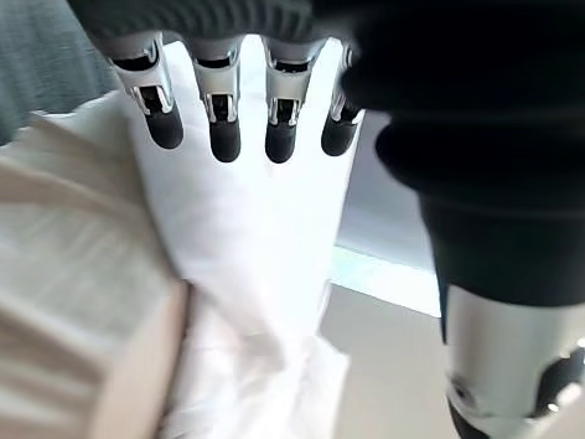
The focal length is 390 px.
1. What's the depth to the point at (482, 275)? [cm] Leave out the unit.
7.0
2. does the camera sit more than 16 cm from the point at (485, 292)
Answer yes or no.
No
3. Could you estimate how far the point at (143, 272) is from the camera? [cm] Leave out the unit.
36.4
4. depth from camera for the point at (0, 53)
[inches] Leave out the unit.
28.3
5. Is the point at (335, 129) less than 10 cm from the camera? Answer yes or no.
No
